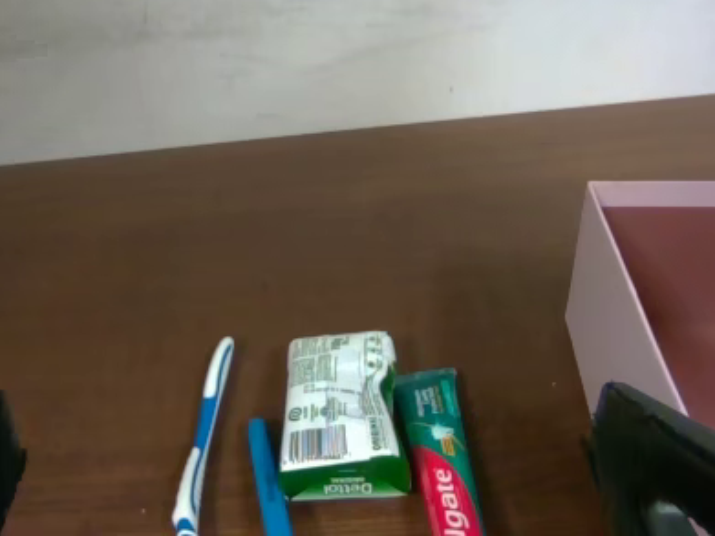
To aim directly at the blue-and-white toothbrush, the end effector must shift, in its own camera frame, down.
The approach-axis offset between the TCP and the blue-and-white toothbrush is 10.2 cm.
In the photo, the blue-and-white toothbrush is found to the left of the gripper.
